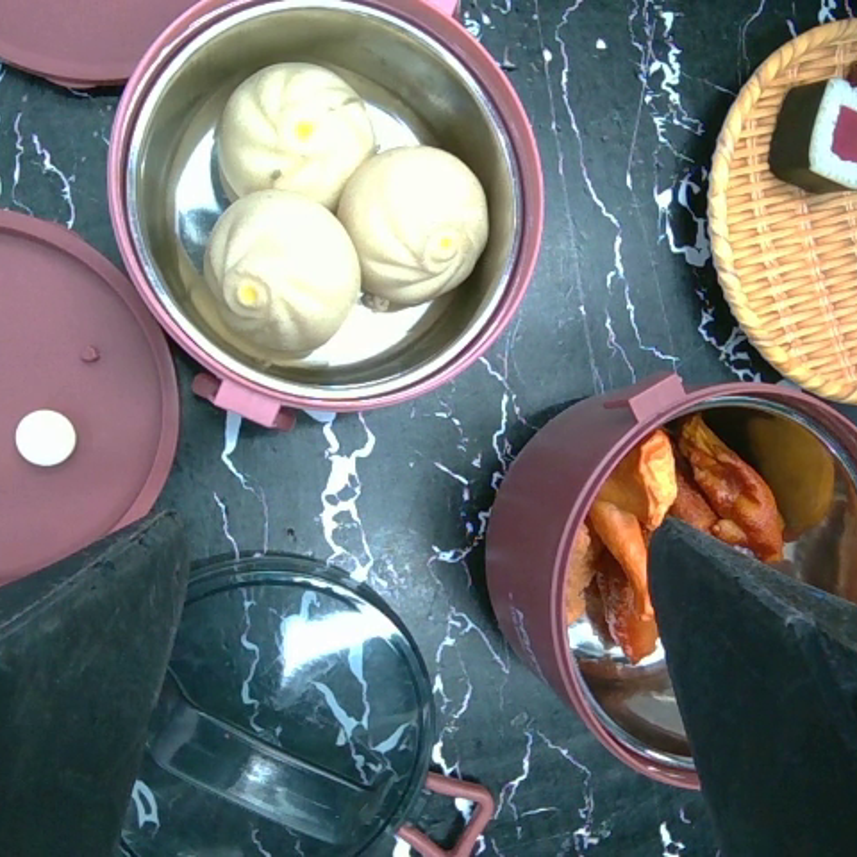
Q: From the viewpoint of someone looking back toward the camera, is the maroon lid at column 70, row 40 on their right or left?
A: Right.
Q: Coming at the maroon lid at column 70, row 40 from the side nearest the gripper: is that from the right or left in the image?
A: Right.
